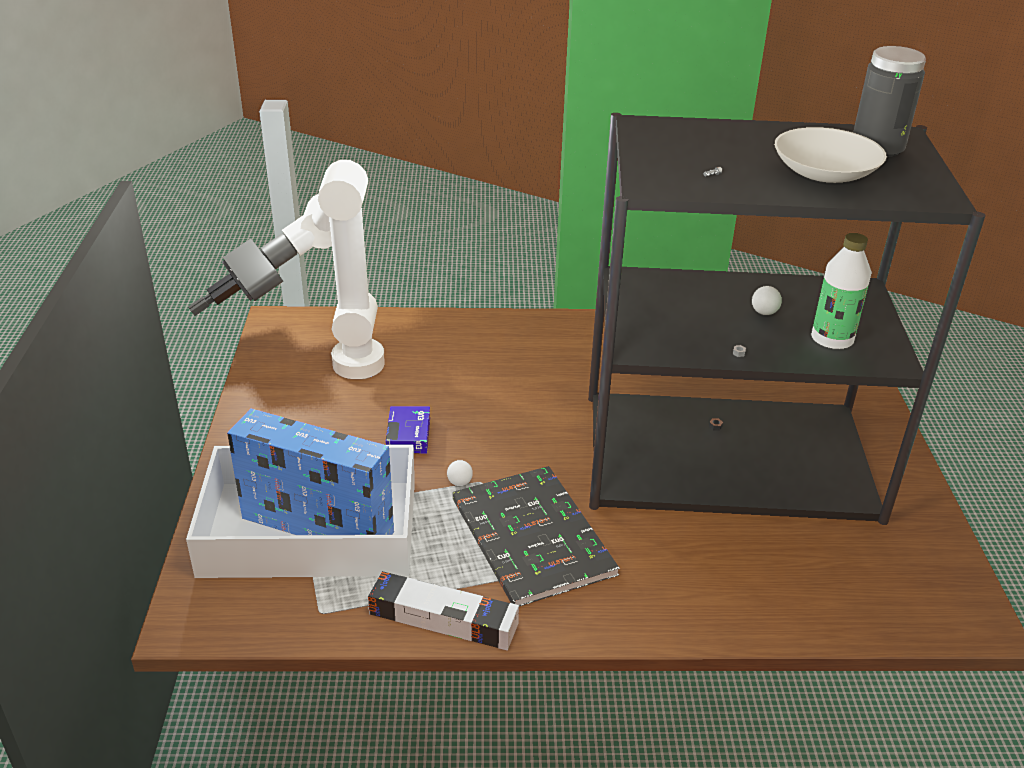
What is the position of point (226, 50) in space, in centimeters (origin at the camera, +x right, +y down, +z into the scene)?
(-119.5, -139.6, 444.4)

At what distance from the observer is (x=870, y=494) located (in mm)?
1644

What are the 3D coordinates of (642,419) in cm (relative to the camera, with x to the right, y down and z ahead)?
(21.9, 6.0, 178.4)

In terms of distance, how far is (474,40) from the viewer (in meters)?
3.880

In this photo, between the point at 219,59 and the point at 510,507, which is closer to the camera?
the point at 510,507

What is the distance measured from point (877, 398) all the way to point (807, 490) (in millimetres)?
322

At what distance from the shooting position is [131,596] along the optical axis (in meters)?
1.939

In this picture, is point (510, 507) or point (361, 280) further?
point (361, 280)

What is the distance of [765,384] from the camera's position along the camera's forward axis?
1899mm

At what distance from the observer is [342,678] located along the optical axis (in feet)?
7.354

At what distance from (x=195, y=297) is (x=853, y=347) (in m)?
2.467

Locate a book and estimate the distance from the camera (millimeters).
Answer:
[534,536], 1551 millimeters

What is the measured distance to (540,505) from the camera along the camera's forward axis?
1.605 m

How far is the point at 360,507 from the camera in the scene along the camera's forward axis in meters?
1.471

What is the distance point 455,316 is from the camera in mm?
2058

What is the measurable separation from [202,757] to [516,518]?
0.953m

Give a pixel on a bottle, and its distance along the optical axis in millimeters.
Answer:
(843,294), 1465 millimeters

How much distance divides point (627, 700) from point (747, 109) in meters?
1.399

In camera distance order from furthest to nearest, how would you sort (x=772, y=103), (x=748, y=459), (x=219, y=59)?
(x=219, y=59) > (x=772, y=103) > (x=748, y=459)
